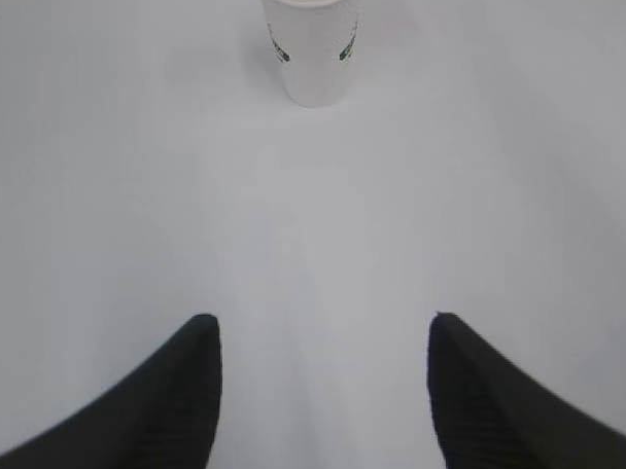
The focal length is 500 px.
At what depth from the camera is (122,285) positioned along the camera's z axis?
1.228 ft

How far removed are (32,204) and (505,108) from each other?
0.40 metres

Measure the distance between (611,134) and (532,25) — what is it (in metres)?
0.14

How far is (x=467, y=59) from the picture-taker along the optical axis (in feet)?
1.53

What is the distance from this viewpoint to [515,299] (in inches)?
13.87

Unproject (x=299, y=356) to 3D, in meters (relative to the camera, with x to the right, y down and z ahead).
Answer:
(-0.009, 0.082, 0.342)

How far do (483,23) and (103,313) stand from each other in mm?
426

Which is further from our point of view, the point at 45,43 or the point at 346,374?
the point at 45,43

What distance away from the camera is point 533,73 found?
453 mm

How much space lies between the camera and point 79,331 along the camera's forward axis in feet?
1.18

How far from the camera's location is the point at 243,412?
32.6cm

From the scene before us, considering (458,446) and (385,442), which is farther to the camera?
(385,442)

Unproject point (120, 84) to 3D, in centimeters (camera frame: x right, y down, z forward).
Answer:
(-17.9, -14.0, 47.3)

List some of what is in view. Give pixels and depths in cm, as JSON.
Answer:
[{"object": "tabletop", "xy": [315, 225], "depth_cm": 39.0}, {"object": "paper cup", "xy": [313, 45], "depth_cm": 37.5}]

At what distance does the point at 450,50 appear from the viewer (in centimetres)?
47.3

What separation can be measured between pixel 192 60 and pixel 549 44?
33.6cm

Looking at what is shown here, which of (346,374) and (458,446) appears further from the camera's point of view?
(346,374)

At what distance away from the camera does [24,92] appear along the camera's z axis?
0.47 m
